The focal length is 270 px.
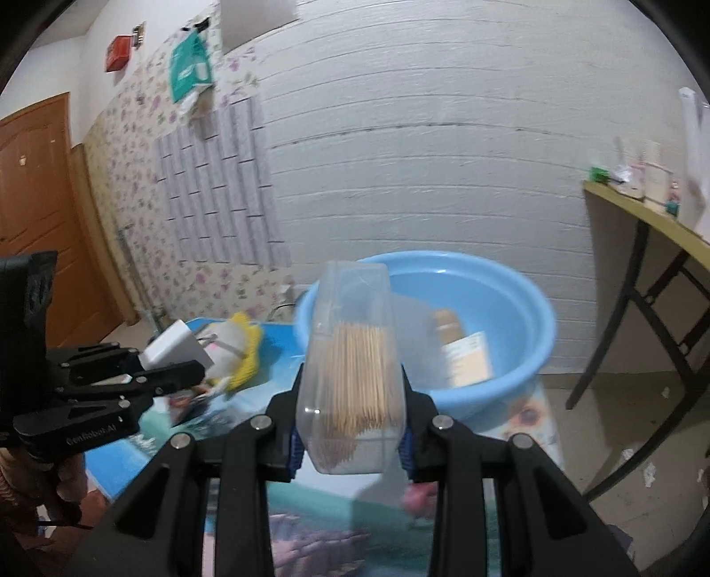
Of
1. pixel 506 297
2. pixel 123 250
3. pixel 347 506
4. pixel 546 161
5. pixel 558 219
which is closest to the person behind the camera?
pixel 347 506

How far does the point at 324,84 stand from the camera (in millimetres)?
553

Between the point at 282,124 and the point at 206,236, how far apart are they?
0.56m

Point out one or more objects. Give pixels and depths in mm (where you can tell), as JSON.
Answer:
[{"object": "plush toy", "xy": [235, 351], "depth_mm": 295}, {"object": "clear toothpick box", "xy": [353, 377]}, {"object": "brown door", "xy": [36, 213]}]

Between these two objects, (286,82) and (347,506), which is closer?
(347,506)

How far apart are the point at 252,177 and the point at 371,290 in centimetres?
82.7

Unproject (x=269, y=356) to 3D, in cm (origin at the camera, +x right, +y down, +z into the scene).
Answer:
(-11.3, 7.7, 35.2)

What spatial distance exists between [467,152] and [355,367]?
2.157 feet

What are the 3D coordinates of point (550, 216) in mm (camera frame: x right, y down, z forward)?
(511, -215, 543)

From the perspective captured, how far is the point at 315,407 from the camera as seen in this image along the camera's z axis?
0.254 feet

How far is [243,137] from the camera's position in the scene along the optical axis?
70.0cm

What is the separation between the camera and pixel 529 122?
1.457ft

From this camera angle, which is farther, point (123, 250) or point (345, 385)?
point (123, 250)

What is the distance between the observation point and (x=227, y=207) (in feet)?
2.83

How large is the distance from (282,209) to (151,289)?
1209mm

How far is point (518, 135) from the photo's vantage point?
474mm

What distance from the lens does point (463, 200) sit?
61.7 cm

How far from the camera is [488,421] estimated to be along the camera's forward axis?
0.733 feet
